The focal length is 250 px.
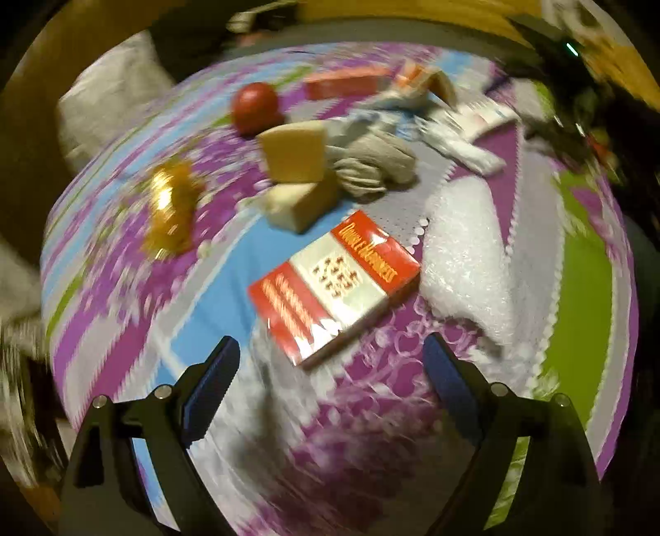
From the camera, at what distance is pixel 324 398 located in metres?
0.11

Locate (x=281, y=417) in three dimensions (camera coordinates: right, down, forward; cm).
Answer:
(-2.5, 7.2, 11.0)

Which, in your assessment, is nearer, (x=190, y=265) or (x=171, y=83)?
(x=190, y=265)

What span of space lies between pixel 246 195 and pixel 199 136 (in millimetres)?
227

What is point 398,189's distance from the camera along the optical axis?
0.17m

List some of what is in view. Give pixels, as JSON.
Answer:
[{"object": "gold foil wrapper", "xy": [171, 206]}]

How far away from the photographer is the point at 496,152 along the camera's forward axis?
17.4cm

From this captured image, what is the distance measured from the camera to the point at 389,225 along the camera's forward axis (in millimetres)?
157

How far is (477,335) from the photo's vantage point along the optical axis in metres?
0.11

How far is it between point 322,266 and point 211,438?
0.379ft

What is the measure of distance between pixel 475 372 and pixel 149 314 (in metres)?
0.21

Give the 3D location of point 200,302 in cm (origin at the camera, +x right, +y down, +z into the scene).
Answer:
(-8.8, 2.0, 15.3)

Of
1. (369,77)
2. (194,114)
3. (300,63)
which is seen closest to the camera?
(369,77)

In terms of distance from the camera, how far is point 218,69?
0.64m

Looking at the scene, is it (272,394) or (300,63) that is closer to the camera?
(272,394)

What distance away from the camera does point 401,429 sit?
0.10 metres

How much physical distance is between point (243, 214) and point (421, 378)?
6.50 inches

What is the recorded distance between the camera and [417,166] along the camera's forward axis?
7.02 inches
